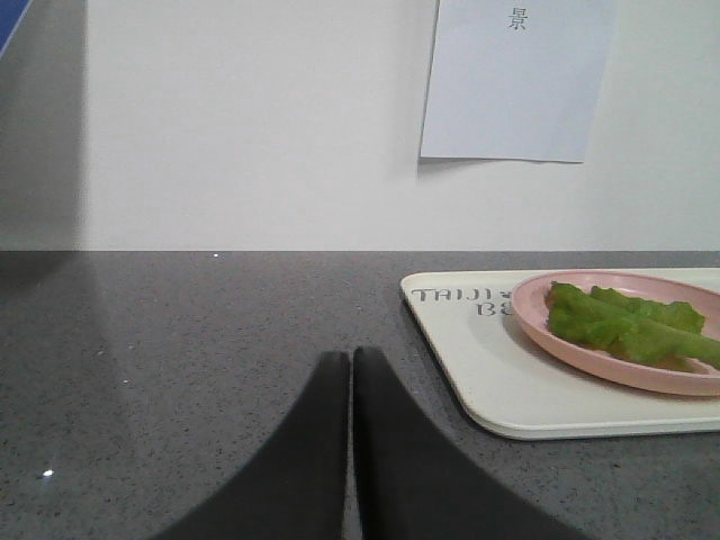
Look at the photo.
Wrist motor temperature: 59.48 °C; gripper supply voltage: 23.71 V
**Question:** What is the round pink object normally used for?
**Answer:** Holding or serving food

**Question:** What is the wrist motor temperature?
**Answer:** The wrist motor temperature is 59.48 °C.

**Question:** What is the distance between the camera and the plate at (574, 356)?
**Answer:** The depth is 389 mm.

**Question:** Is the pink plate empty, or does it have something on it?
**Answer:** The pink plate has something green and leafy on it.

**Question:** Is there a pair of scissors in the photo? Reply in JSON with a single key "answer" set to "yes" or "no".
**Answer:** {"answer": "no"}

